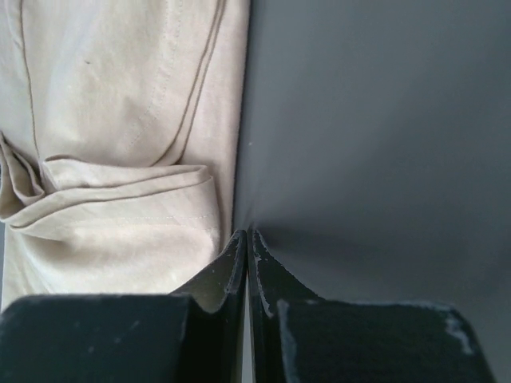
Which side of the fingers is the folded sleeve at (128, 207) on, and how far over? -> left 6.5 centimeters
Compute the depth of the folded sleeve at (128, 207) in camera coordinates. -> 16.9 centimeters
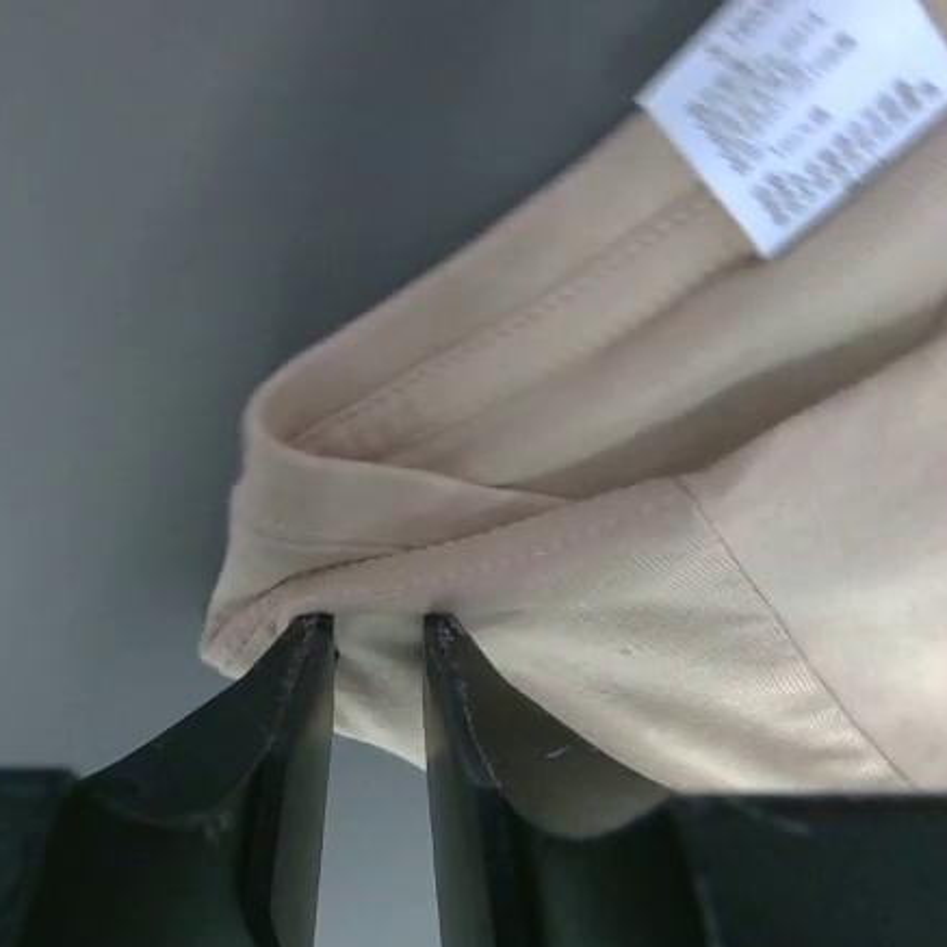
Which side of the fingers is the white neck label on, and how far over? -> right 5.6 centimeters
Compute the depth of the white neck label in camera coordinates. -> 10.9 centimeters
